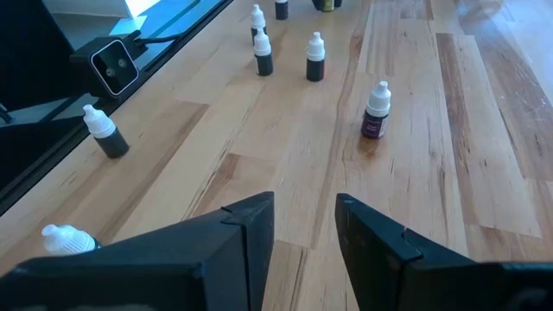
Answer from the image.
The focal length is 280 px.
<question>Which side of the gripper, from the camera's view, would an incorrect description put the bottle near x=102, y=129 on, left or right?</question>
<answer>Right</answer>
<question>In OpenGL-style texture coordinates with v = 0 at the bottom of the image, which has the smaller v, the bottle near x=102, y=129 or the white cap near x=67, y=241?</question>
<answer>The white cap</answer>
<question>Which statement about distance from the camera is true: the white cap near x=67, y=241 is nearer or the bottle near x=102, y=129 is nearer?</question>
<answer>The white cap is nearer</answer>
